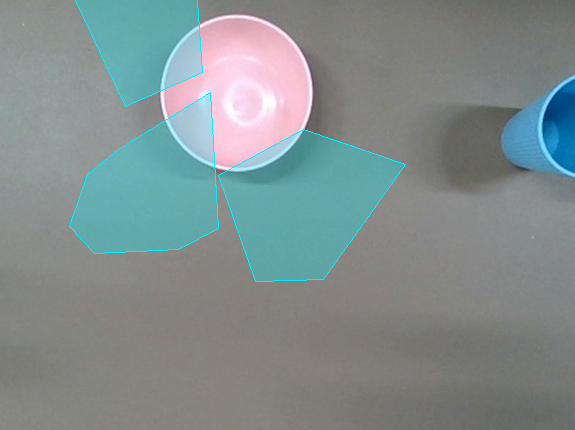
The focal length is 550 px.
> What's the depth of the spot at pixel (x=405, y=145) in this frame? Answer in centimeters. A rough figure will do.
55 cm.
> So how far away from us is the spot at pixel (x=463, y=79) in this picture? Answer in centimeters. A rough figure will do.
55 cm.
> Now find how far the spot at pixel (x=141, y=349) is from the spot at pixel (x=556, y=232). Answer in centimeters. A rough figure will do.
44 cm.
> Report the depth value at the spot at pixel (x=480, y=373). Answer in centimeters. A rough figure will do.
56 cm.
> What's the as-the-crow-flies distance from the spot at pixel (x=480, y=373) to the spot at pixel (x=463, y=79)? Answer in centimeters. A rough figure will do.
30 cm.
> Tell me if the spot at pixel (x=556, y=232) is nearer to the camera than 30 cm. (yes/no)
No.
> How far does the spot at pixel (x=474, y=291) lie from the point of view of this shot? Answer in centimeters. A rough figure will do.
56 cm.
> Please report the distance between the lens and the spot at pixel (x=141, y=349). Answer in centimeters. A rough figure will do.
55 cm.
